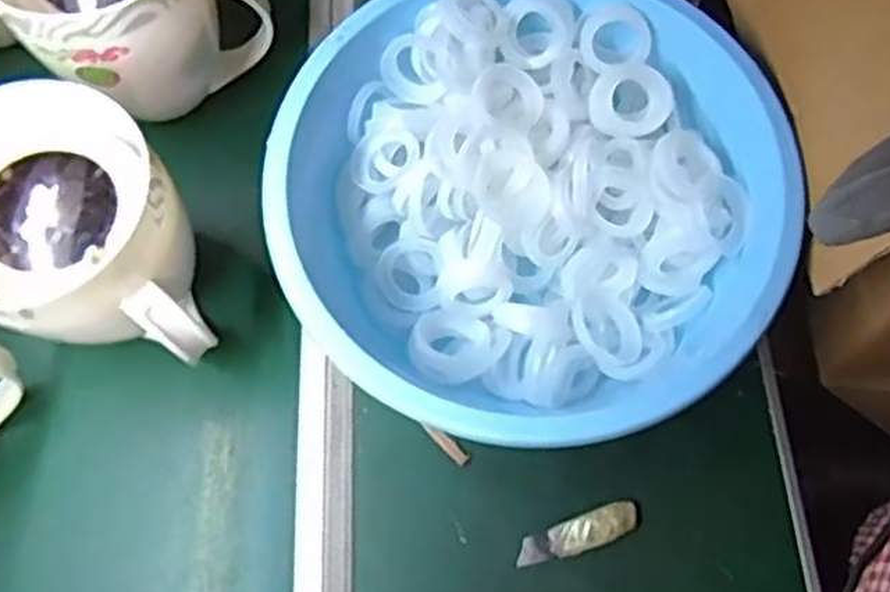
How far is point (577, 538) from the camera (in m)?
0.600
